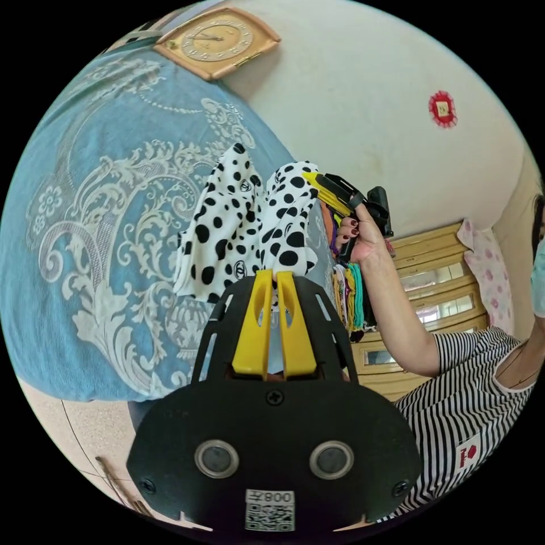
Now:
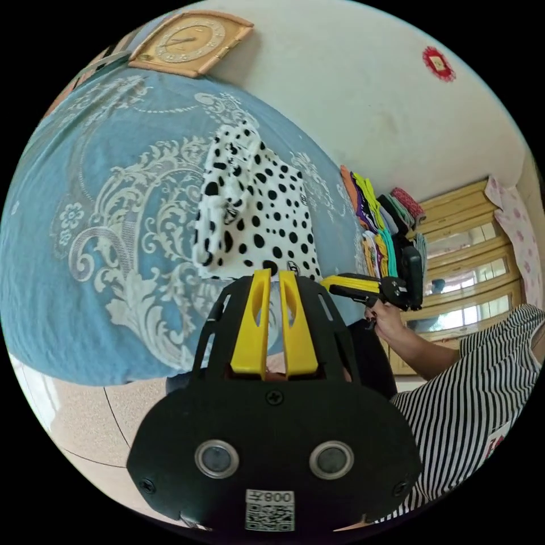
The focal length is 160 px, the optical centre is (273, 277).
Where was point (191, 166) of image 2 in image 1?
[181, 174]
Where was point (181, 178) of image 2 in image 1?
[169, 186]
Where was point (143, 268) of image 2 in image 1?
[115, 281]
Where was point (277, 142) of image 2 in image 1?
[268, 166]
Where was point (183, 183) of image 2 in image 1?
[170, 191]
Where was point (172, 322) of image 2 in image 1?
[142, 346]
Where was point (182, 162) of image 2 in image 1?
[173, 168]
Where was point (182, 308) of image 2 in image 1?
[154, 332]
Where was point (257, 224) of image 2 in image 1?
[241, 250]
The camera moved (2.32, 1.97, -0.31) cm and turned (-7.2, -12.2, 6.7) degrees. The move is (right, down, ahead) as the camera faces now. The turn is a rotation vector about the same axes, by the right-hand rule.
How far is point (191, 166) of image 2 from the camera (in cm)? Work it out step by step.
Match in image 1: (181, 174)
Lens distortion: too large to triangulate
Estimated depth ≈ 27.6 cm
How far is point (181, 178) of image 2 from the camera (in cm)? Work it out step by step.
Match in image 1: (169, 186)
Lens distortion: too large to triangulate
Estimated depth ≈ 25.7 cm
